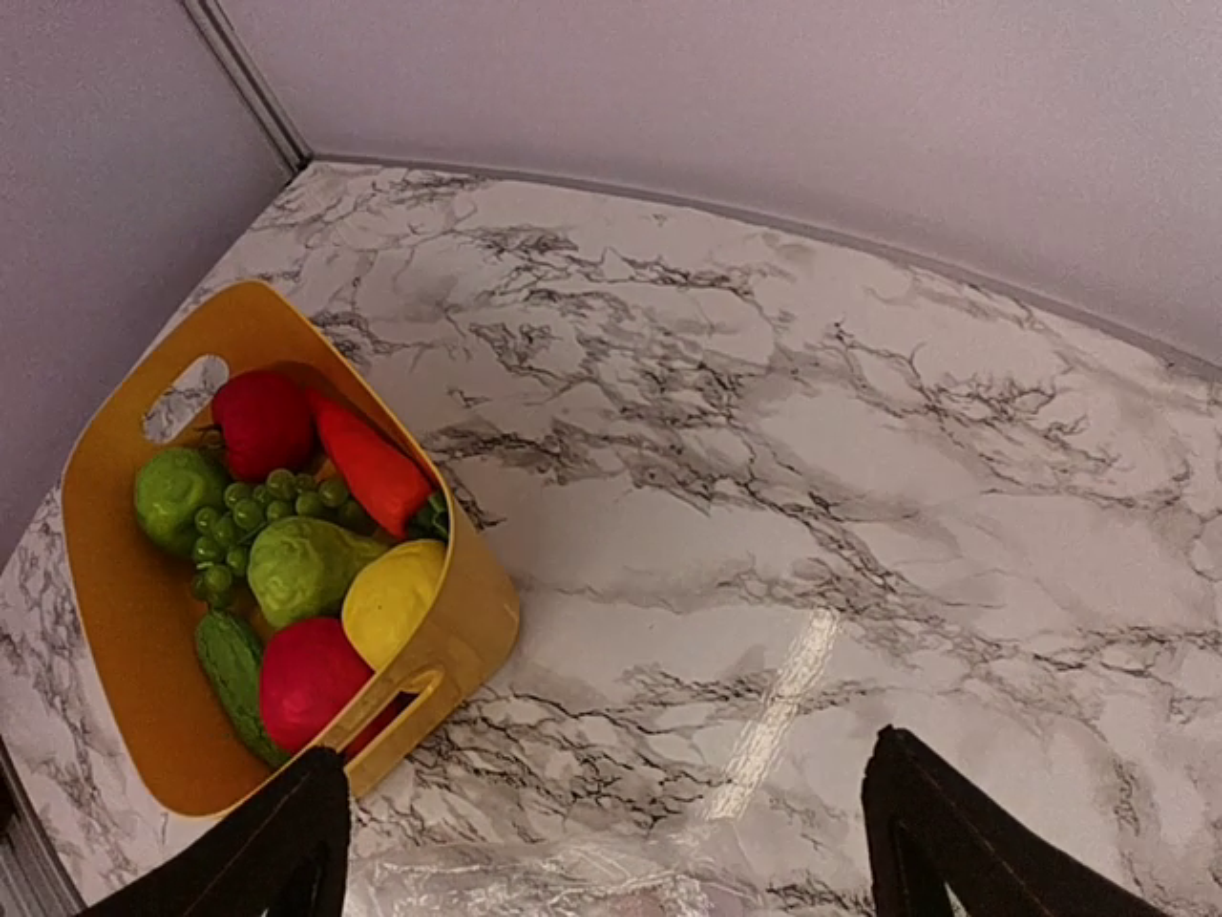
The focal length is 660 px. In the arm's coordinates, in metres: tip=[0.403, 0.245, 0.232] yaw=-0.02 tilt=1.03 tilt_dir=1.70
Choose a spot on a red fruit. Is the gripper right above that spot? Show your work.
Red fruit: at (260, 409)
Where the gripper would land: (709, 805)
Error right in the picture: about -0.261 m
Error up in the picture: about 0.226 m
Picture right, in the arm's axes = (cos(yaw), sin(yaw)) = (cos(-0.02), sin(-0.02)) = (1.000, -0.020)
Picture up, in the arm's axes = (-sin(yaw), cos(yaw)) = (0.020, 1.000)
Move = error right * picture right + error up * picture up = -0.261 * (1.000, -0.020) + 0.226 * (0.020, 1.000) = (-0.256, 0.231) m
Goal = tip + move = (0.403, 0.245) + (-0.256, 0.231) = (0.147, 0.476) m
Length of the move = sqrt((-0.256)^2 + 0.231^2) = 0.345 m
Lined up (within 0.02 m)? 0.345 >= 0.02, so no
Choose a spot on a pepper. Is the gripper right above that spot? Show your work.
Pepper: at (388, 486)
Where the gripper would land: (709, 805)
Error right in the picture: about -0.164 m
Error up in the picture: about 0.171 m
Picture right, in the arm's axes = (cos(yaw), sin(yaw)) = (cos(-0.02), sin(-0.02)) = (1.000, -0.020)
Picture up, in the arm's axes = (-sin(yaw), cos(yaw)) = (0.020, 1.000)
Move = error right * picture right + error up * picture up = -0.164 * (1.000, -0.020) + 0.171 * (0.020, 1.000) = (-0.161, 0.174) m
Goal = tip + move = (0.403, 0.245) + (-0.161, 0.174) = (0.242, 0.419) m
Length of the move = sqrt((-0.161)^2 + 0.174^2) = 0.237 m
Lined up (within 0.02 m)? 0.237 >= 0.02, so no
